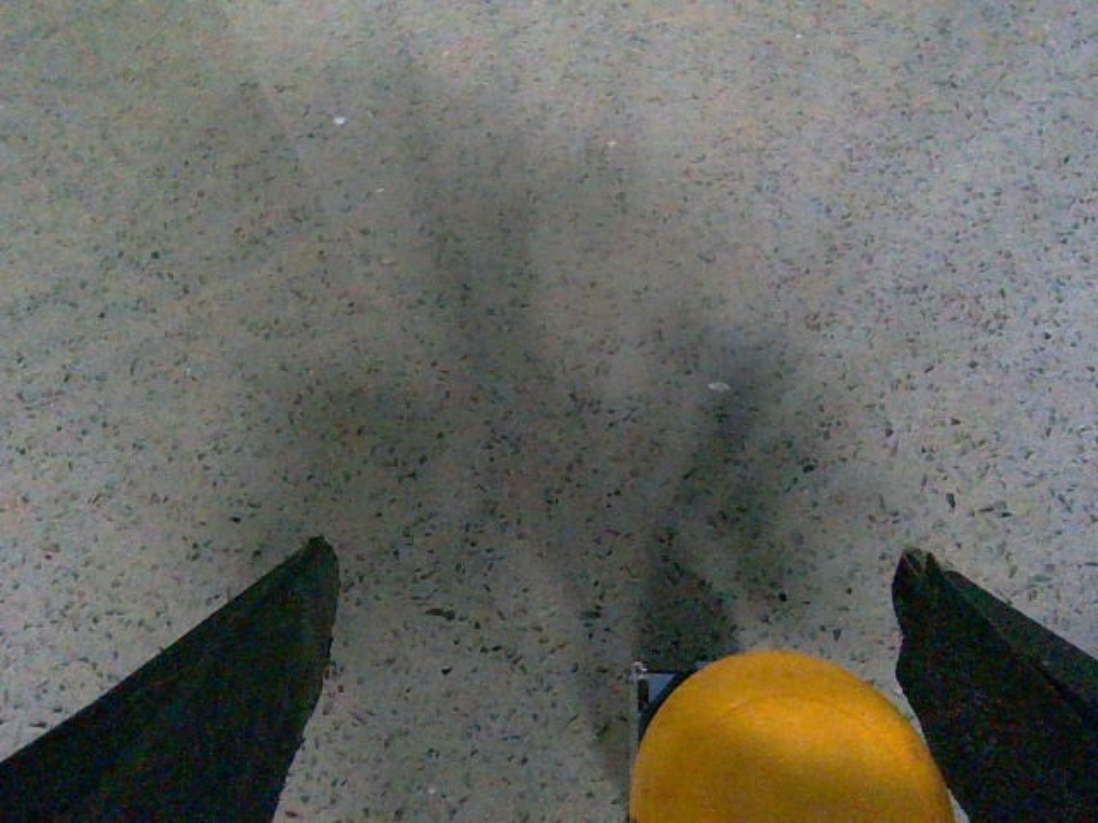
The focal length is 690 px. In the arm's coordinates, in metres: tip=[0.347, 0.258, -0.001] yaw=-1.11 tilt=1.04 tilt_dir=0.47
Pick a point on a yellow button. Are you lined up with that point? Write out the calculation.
Yellow button: at (788, 743)
Spot straight below the gripper: (589, 639)
Error right in the image ≈ 0.017 m
Error up in the image ≈ -0.025 m
Image right, in the arm's axes = (cos(yaw), sin(yaw)) = (cos(-1.11), sin(-1.11)) = (0.445, -0.896)
Image up, in the arm's axes = (-sin(yaw), cos(yaw)) = (0.896, 0.445)
Move = error right · image right + error up · image up = 0.017 · (0.445, -0.896) + (-0.025) · (0.896, 0.445) = (-0.015, -0.026) m
Target = tip + move = (0.347, 0.258) + (-0.015, -0.026) = (0.332, 0.232) m
Distance to move = √((-0.015)² + (-0.026)²) = 0.030 m
Lined up (within 0.02 m)? 0.030 ≥ 0.02, so no
